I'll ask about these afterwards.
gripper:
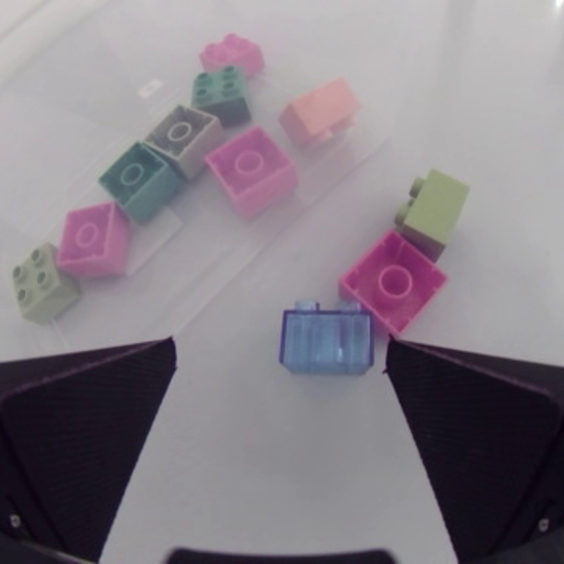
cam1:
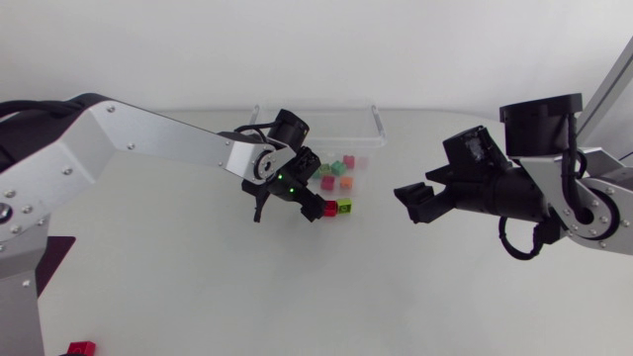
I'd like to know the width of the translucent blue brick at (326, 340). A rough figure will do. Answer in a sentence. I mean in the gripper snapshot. The translucent blue brick at (326, 340) measures 2cm across.
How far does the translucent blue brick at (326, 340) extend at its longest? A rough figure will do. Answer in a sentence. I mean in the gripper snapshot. The true length of the translucent blue brick at (326, 340), not its pixel size, is 3cm.
